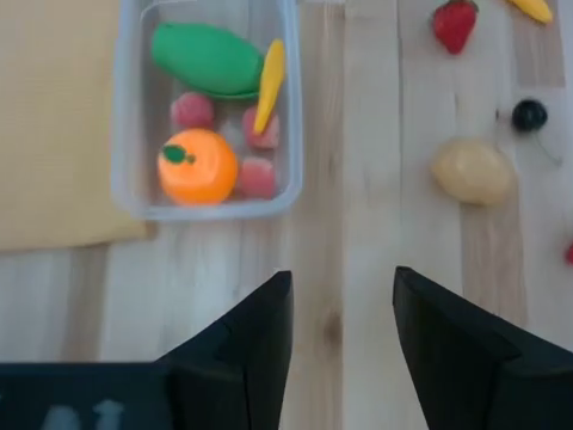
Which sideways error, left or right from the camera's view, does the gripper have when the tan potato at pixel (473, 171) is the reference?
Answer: left
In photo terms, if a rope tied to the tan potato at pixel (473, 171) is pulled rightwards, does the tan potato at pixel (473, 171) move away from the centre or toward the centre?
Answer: away from the centre
